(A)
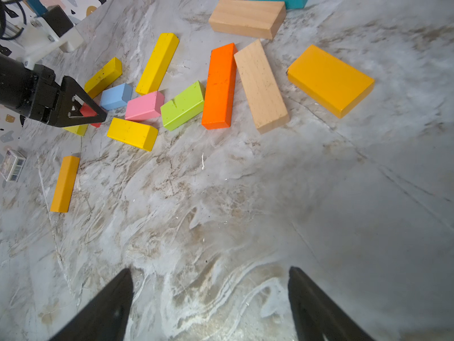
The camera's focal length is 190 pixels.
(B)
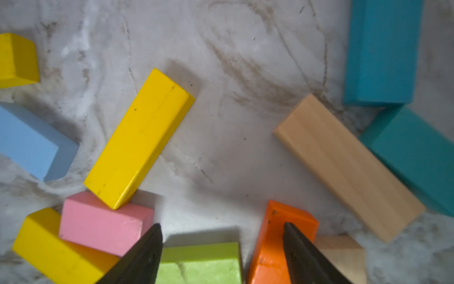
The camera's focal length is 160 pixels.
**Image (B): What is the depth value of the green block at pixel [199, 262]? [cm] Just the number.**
10

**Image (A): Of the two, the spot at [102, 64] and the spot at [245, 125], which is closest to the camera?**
spot at [245, 125]

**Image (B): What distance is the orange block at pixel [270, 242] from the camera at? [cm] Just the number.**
10

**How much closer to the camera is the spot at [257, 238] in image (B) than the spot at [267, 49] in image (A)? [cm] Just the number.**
9

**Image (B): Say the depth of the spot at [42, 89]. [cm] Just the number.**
13

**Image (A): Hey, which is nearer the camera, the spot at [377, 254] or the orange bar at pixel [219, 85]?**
spot at [377, 254]

